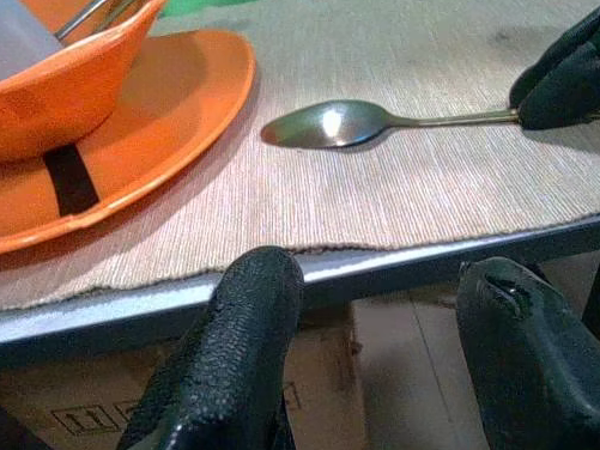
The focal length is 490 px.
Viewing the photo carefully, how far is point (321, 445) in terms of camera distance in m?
0.537

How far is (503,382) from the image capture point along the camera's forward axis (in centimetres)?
7.6

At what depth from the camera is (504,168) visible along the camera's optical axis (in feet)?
0.666

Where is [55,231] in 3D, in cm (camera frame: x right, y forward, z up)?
(-9.6, 19.7, -0.3)

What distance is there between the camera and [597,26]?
20.8 centimetres

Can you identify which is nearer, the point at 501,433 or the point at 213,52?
the point at 501,433

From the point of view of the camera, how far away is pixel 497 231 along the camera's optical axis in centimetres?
17.7

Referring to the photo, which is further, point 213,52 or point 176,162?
point 213,52

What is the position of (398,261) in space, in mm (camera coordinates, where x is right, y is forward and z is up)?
(37, 180, -14)

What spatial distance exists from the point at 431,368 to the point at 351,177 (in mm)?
680

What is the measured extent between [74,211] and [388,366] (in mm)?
703

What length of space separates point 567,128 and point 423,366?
673mm

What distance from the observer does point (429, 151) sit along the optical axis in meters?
0.221

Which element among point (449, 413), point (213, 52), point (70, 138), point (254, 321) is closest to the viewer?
point (254, 321)

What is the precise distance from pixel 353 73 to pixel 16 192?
193 mm

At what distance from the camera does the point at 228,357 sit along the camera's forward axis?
0.064 meters

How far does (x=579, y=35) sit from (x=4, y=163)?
0.972 feet

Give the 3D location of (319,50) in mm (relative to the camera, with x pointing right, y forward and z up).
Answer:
(13, 329, 118)

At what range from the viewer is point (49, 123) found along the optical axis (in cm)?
24.1

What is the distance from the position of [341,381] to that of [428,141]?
0.295 meters

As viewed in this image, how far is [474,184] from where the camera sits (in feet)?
0.653

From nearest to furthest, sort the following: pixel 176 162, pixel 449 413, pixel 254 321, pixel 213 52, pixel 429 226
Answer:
pixel 254 321 → pixel 429 226 → pixel 176 162 → pixel 213 52 → pixel 449 413

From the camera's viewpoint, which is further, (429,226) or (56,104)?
(56,104)
